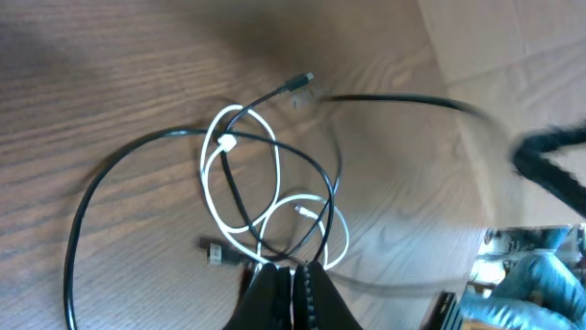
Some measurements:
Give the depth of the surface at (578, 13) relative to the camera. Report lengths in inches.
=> It's about 22.8 in away.
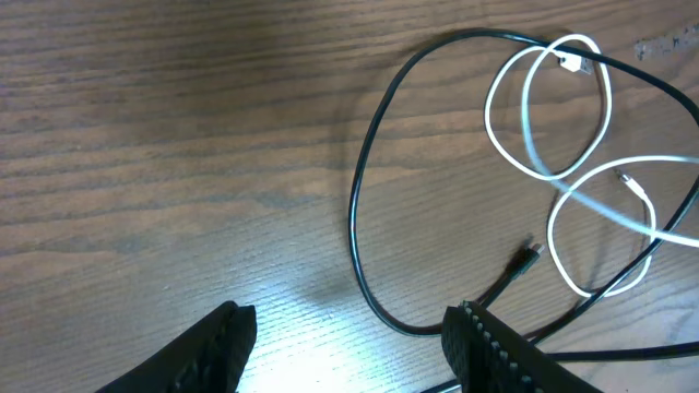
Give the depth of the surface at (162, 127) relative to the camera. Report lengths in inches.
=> It's about 7.7 in away.
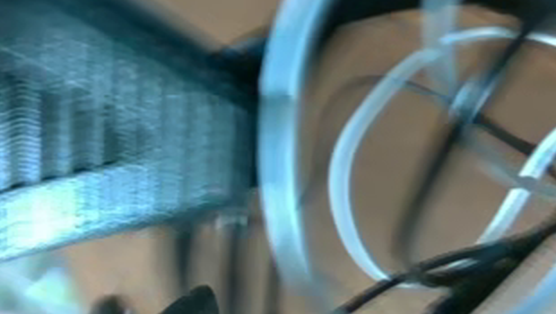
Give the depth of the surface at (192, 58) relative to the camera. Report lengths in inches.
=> It's about 3.4 in away.
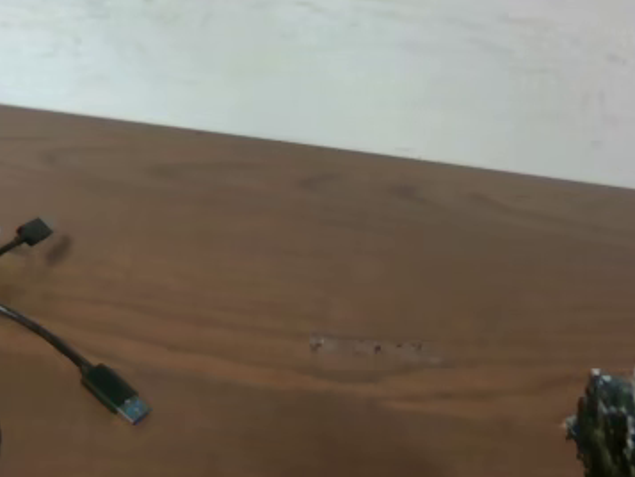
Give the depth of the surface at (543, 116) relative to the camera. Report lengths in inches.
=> It's about 23.8 in away.
